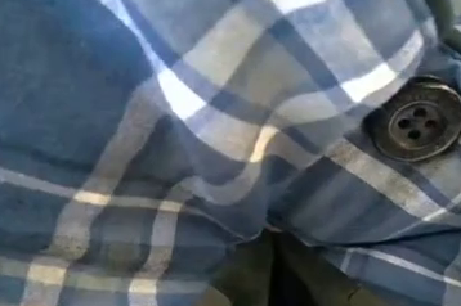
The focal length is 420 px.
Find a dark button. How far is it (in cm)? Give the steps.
Position in the image: (417, 120)
Opposite edges: (384, 153), (456, 91)
Size in pixels = √((456 - 384)² + (153 - 91)²) = 95 px
Physical size ≈ 2.2 cm
Distance from the camera = focal length × physical size / size in pixels = 420 × 2.2 / 95 = 9.7 cm
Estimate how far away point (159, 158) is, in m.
0.089
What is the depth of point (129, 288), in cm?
9.4
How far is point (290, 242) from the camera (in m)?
0.096
